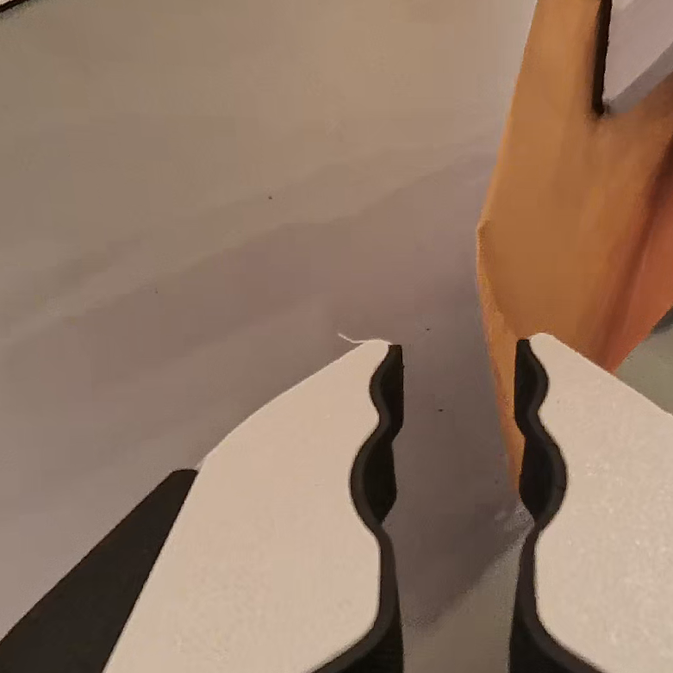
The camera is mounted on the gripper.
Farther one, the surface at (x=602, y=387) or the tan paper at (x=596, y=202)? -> tan paper at (x=596, y=202)
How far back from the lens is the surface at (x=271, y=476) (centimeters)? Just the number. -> 9
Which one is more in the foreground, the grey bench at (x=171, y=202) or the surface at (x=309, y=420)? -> surface at (x=309, y=420)
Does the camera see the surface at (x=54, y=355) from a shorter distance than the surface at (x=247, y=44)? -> Yes.
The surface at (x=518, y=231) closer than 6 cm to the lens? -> No.
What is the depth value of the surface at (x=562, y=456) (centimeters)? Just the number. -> 9
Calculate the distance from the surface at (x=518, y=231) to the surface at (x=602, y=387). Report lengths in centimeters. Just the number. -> 6
